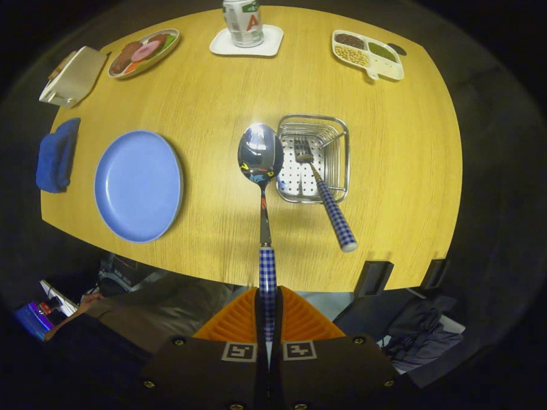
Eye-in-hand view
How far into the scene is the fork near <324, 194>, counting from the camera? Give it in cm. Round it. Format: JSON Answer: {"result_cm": 20}
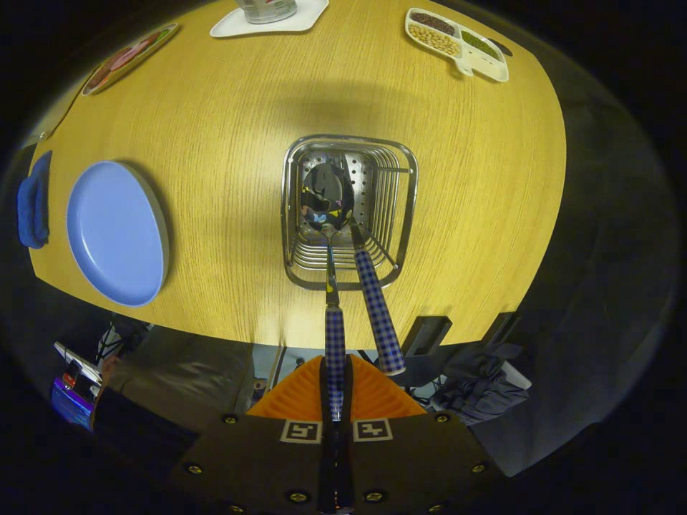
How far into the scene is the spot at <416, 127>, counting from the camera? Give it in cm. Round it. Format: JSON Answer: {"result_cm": 20}
